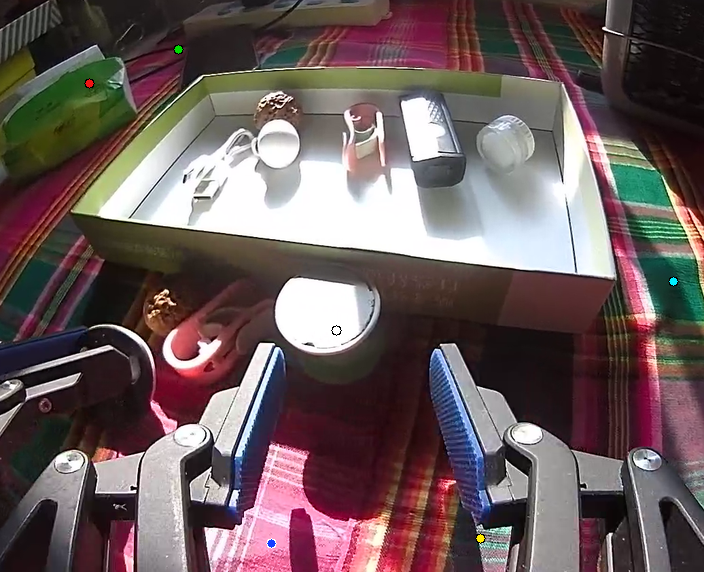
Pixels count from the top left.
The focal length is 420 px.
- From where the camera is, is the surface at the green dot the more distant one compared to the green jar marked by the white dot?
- Yep
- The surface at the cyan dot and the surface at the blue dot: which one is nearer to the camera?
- The surface at the blue dot
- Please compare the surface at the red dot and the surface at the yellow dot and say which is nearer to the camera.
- The surface at the yellow dot
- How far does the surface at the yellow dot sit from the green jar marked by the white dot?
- About 83mm
